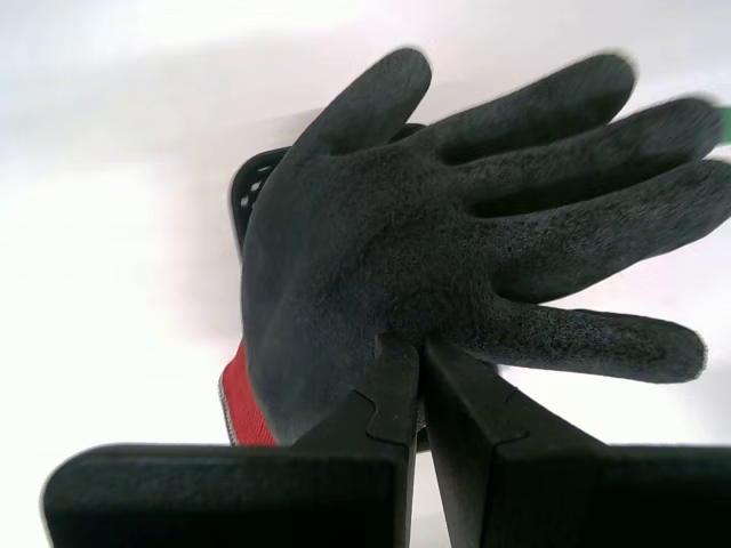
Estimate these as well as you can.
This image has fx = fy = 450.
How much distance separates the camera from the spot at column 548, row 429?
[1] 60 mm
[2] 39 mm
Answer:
[1] 60 mm
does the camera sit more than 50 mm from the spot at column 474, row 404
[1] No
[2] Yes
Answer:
[2] Yes
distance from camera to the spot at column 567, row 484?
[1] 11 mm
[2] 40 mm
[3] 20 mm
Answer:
[2] 40 mm
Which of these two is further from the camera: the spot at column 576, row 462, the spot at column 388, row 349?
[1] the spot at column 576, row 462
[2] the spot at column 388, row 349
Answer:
[2] the spot at column 388, row 349
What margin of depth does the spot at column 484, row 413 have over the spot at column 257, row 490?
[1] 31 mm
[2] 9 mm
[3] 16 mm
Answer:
[1] 31 mm
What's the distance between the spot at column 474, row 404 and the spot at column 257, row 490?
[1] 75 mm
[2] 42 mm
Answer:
[2] 42 mm
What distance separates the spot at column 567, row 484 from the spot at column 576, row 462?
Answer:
3 mm
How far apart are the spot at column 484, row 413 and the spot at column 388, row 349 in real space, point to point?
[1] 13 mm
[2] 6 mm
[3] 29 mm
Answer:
[3] 29 mm
